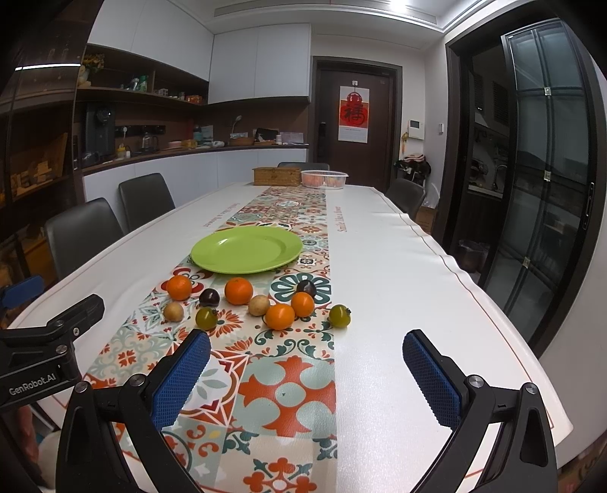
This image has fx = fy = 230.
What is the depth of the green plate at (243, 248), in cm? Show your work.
True size ≈ 21.6 cm
Edges: (190, 253), (302, 246)
Size in the image = √((302 − 190)² + (253 − 246)²) = 112 px
Depth = focal length × true size ÷ size in the image = 230 × 21.6 ÷ 112 = 44.4 cm
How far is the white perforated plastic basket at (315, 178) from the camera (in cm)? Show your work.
True size ≈ 23.8 cm
Edges: (301, 178), (345, 181)
Size in the image = √((345 − 301)² + (181 − 178)²) = 44 px
Depth = focal length × true size ÷ size in the image = 230 × 23.8 ÷ 44 = 124.4 cm
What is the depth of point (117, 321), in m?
0.249
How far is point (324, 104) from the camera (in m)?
2.177
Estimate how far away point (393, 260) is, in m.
0.456
